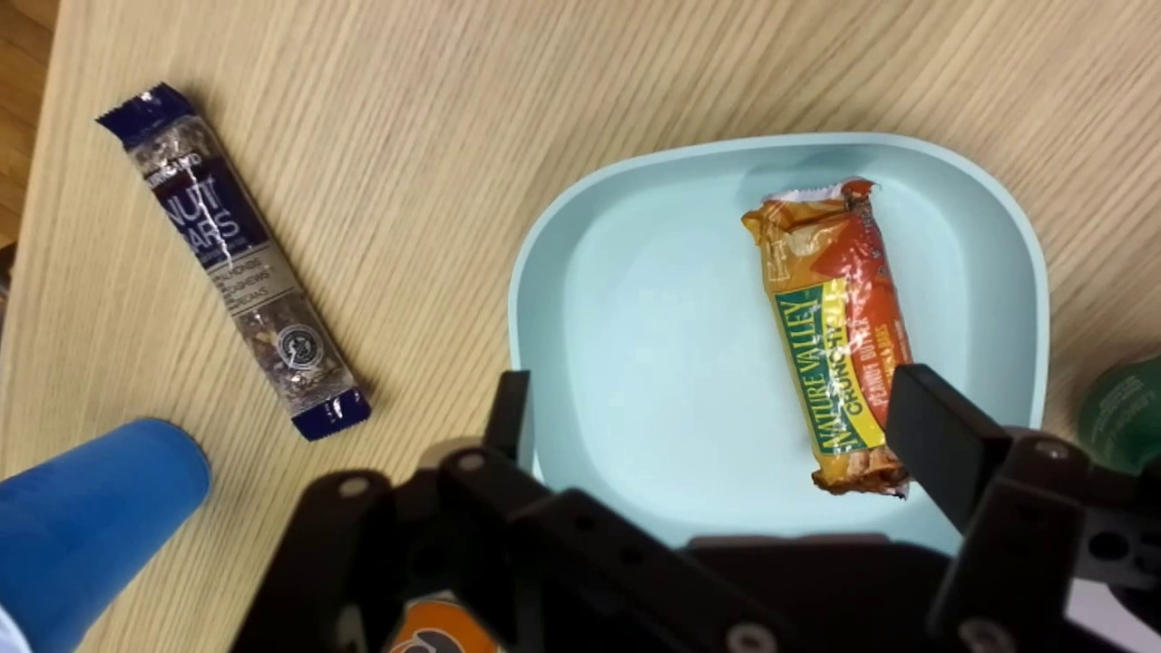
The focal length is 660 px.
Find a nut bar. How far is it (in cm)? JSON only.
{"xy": [240, 262], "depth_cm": 28.8}
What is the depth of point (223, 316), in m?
0.33
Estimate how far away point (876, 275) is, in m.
0.23
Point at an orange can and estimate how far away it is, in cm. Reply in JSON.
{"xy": [444, 618], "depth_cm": 34.2}
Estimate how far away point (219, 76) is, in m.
0.29
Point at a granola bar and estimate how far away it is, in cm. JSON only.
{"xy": [830, 345], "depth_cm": 23.6}
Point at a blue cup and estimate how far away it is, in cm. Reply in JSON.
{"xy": [101, 516], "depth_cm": 29.3}
